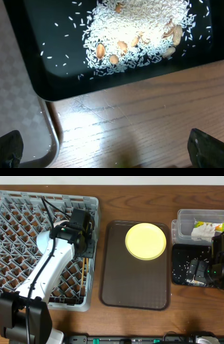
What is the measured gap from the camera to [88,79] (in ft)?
0.821

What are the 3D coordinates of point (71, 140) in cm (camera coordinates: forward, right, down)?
(27.3, -6.6, 9.2)

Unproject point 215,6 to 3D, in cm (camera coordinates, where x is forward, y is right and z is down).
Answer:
(23.9, 14.1, -10.7)

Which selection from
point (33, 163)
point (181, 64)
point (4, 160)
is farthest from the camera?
point (33, 163)

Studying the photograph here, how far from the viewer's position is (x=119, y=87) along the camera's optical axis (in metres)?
0.261

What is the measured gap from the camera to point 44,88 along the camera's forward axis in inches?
9.09

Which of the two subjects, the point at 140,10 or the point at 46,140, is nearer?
the point at 140,10

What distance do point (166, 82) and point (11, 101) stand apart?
0.784 ft

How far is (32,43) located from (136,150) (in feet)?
0.771

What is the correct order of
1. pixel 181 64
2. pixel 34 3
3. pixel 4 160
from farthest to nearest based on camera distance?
pixel 181 64, pixel 34 3, pixel 4 160

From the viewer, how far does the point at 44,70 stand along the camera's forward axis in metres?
0.240

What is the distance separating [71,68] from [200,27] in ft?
0.643

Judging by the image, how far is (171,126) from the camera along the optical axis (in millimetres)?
284

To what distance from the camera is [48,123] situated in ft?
0.853

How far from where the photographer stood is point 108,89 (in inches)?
10.26

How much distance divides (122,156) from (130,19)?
0.219m

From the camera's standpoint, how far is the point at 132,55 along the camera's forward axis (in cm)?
24.8

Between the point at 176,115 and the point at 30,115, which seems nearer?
the point at 30,115

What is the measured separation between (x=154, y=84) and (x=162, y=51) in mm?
51

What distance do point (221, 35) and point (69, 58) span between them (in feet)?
0.711

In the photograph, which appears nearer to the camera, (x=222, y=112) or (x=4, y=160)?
(x=4, y=160)

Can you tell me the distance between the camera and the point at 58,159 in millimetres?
278

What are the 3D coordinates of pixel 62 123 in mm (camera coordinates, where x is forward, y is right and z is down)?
(265, -78, 63)
